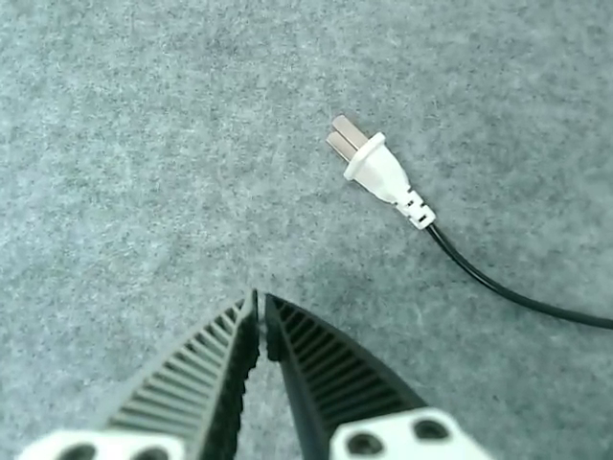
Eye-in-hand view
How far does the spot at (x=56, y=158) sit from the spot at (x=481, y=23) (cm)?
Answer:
18.2 cm.
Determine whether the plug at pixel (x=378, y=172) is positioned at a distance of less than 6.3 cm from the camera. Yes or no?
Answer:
No.
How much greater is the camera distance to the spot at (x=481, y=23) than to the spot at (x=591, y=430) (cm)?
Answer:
3.9 cm.
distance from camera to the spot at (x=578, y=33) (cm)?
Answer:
17.6 cm.
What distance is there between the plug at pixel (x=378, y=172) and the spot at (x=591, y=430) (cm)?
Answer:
10.9 cm.
